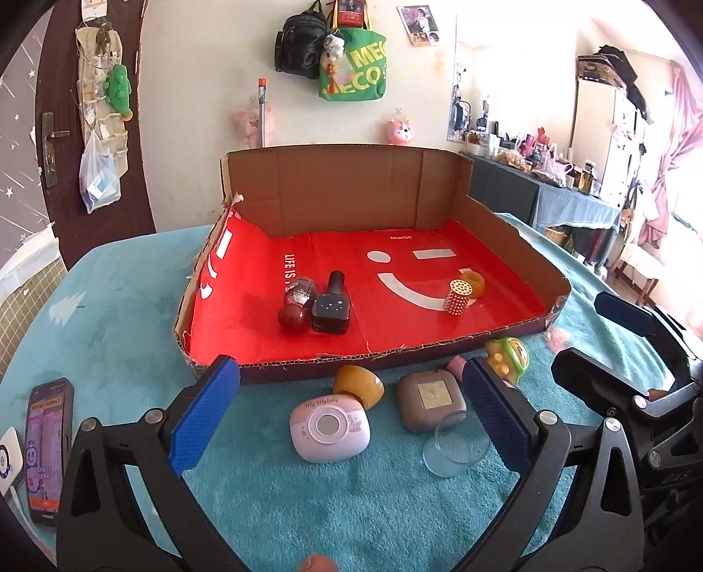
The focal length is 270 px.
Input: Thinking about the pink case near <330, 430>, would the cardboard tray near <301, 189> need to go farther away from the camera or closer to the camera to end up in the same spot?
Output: closer
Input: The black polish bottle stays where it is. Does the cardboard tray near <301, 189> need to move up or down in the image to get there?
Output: down
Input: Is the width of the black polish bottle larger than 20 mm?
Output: Yes.
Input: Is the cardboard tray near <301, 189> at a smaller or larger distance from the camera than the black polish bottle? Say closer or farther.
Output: farther
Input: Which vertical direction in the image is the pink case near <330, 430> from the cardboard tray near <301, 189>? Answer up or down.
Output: down
